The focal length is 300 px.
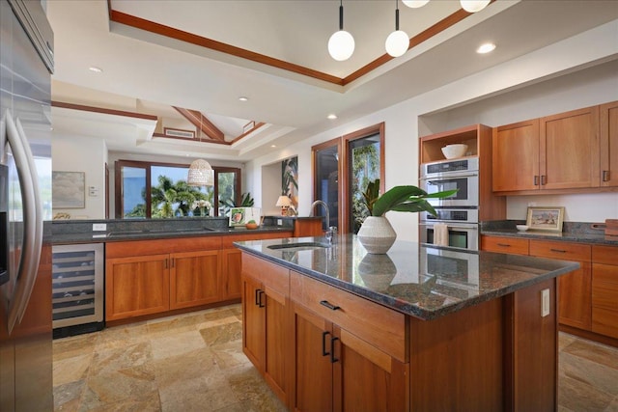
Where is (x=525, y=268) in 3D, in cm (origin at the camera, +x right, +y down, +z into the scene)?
(94, 27, 130)

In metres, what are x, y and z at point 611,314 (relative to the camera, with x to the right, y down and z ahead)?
(2.38, 0.85, 2.36)

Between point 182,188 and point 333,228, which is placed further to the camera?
point 182,188

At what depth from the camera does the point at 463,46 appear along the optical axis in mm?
2535

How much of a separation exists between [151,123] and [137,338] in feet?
12.1

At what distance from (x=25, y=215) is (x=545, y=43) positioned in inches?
140

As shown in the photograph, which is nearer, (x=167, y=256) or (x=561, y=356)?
(x=561, y=356)

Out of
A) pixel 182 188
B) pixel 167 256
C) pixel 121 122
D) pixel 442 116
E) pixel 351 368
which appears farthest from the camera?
pixel 182 188

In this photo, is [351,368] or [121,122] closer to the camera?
[351,368]

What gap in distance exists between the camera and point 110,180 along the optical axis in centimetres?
739

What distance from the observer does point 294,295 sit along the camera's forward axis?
4.96 feet

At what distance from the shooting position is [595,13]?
2117 mm

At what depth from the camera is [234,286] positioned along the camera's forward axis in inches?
139

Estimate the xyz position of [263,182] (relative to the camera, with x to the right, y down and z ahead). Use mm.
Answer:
(-1219, -616, 7965)

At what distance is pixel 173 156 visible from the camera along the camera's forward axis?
8.15 metres

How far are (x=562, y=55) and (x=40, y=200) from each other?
3553 millimetres

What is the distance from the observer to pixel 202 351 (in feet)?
7.98

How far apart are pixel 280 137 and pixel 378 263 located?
4910 mm

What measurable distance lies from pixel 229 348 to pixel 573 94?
3.99 meters

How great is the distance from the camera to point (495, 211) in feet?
10.8

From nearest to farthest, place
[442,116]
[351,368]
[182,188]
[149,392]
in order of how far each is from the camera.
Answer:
1. [351,368]
2. [149,392]
3. [442,116]
4. [182,188]

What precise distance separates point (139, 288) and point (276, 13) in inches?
113

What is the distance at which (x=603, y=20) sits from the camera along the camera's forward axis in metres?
2.21
